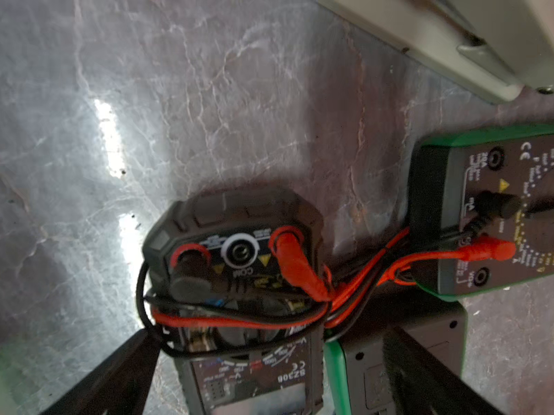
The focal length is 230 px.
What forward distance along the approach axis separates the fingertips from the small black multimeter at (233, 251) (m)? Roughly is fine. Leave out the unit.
0.01
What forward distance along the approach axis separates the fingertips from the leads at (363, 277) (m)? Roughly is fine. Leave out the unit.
0.04
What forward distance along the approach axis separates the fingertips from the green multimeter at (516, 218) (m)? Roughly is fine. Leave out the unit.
0.04
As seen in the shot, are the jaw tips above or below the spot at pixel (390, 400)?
above
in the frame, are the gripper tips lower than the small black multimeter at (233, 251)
yes
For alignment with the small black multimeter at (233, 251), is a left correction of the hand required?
yes
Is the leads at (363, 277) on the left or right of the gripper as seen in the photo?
right
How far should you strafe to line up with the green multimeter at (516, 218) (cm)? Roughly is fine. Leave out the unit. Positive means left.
-12
